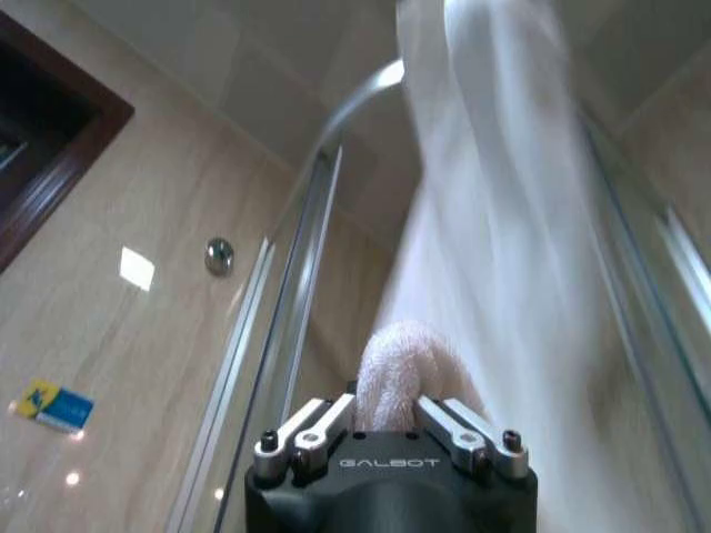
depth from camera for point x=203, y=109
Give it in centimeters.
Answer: Maybe 136.3 cm.
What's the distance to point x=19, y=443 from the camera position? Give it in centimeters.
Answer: I'd estimate 70.7 cm.
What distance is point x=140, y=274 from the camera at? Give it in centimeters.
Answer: Point x=140, y=274 sits about 97.9 cm away.
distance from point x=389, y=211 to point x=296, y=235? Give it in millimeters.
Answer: My estimate is 785 mm.
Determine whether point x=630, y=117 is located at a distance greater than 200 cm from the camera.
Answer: No.
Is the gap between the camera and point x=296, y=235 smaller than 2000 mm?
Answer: Yes.
